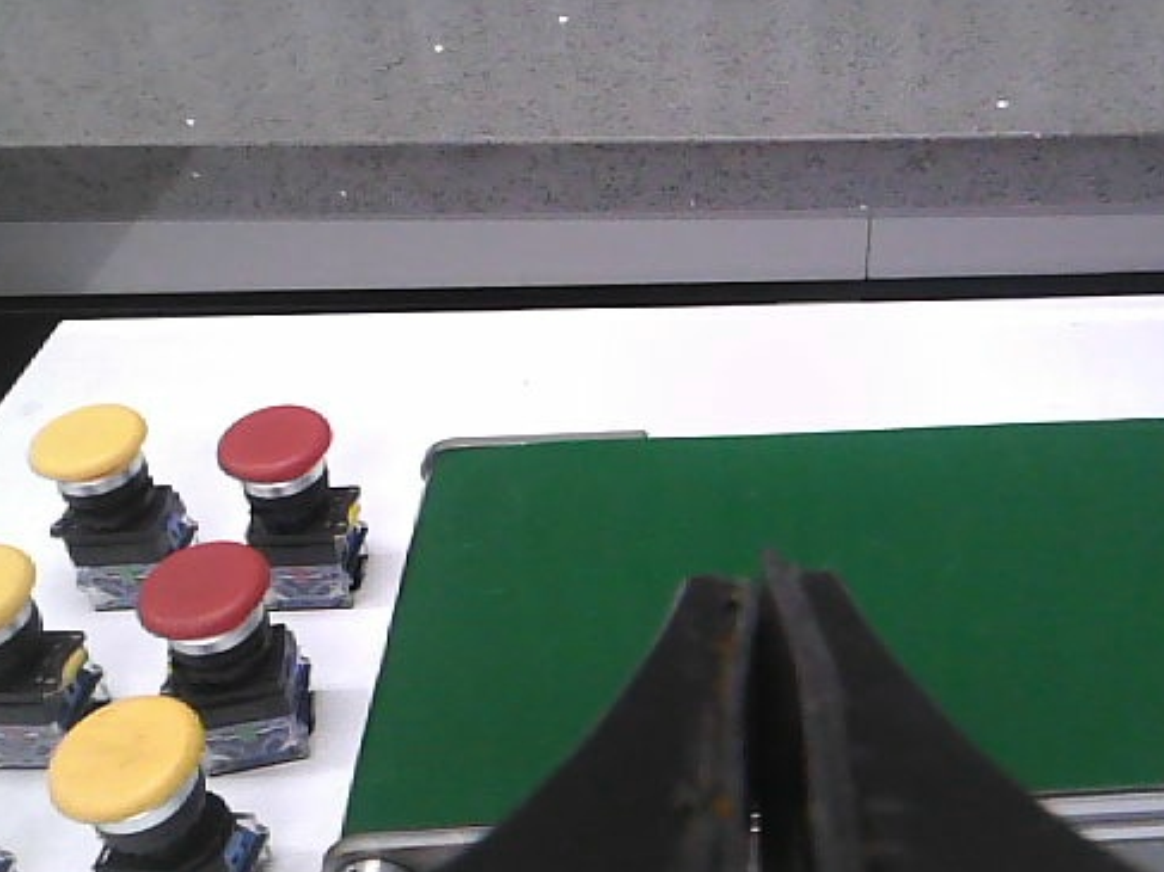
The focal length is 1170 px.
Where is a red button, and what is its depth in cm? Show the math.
Location: (276, 445)
Edges: (221, 444), (328, 444)
Size in pixels = 328 - 221 = 107 px
Physical size: about 3.6 cm
Depth = focal length * physical size / size in pixels = 1170 * 3.6 / 107 = 39.4 cm
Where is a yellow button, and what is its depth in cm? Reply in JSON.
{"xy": [125, 758], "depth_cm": 31.1}
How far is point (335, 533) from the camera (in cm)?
43.0
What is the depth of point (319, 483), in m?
0.421
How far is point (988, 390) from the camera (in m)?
0.552
